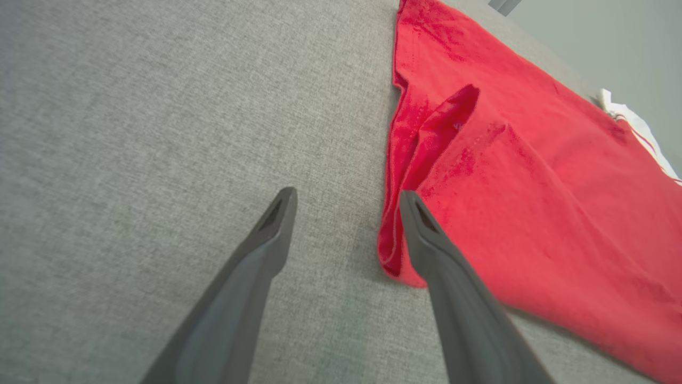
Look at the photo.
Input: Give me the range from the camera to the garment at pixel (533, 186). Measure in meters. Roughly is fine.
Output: 0.15m
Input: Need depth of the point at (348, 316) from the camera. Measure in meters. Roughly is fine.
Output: 0.11m
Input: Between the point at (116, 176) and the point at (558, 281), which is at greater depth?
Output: the point at (558, 281)
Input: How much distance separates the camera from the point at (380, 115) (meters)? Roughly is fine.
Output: 0.14m
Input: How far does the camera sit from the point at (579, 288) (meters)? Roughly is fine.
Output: 0.14m
